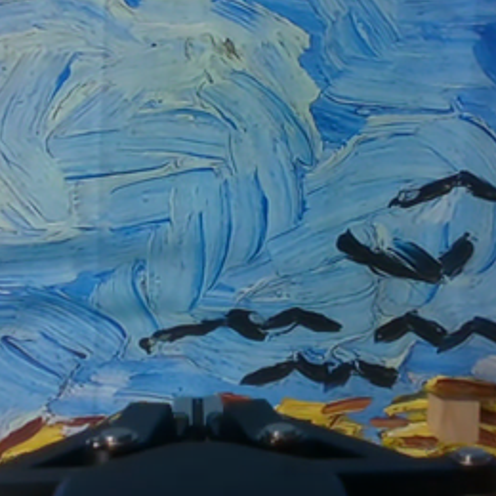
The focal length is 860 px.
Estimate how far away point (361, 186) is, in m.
0.44
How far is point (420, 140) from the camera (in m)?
0.44
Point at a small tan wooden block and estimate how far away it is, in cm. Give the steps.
Pixel: (451, 413)
Edge pixels: (427, 417), (478, 422)
Size in pixels = sqrt((478 - 427)**2 + (422 - 417)**2) = 51 px
Physical size ~ 2.5 cm
Depth = focal length * physical size / size in pixels = 860 * 2.5 / 51 = 42.2 cm
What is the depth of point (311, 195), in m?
0.44
